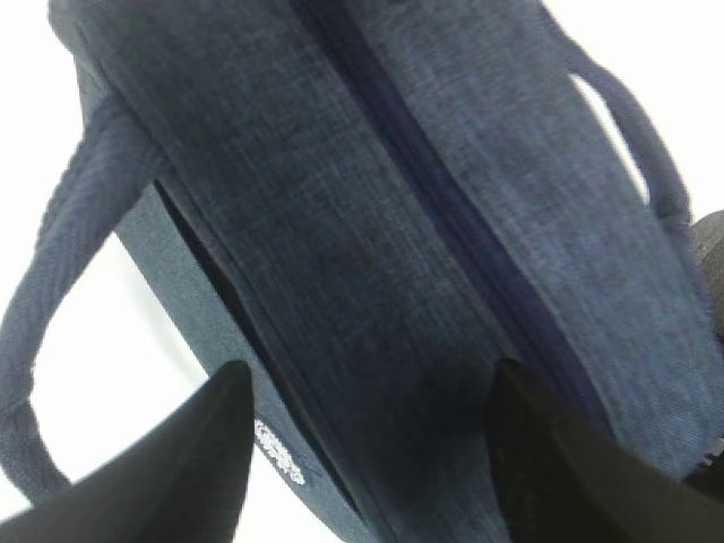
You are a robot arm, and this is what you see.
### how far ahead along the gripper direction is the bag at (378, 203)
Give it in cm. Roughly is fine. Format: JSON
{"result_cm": 1}

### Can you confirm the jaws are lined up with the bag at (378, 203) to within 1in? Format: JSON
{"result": false}

